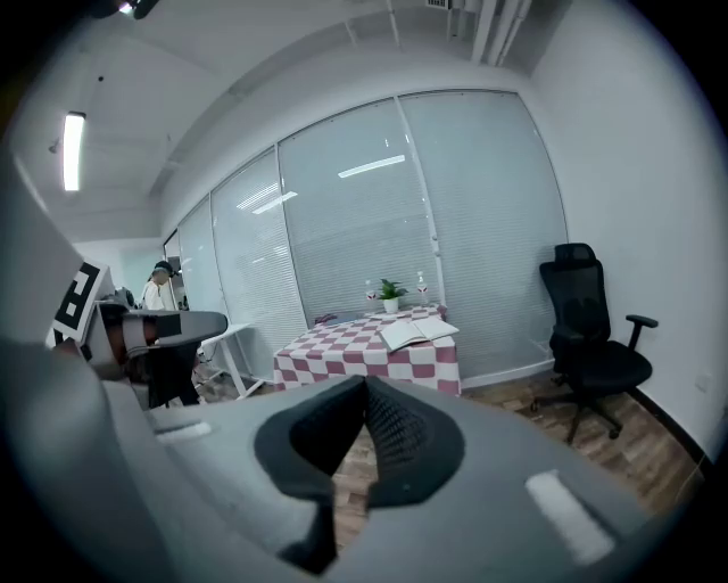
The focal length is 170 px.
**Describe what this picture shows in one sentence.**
A fisheye view from a gripper in an office, with a table under a checkered cloth holding an open book and a potted plant in front of a glass partition, a black office chair to the right and a person in the background on the left.

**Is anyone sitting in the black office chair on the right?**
No, the black office chair is empty.

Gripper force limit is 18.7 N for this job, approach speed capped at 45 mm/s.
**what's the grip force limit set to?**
18.7 N

**How far from the camera would you say the notebook near (x=415, y=331) is?**
roughly 68 centimeters

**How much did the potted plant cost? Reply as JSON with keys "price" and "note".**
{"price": null, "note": "can't tell the price from a photo"}

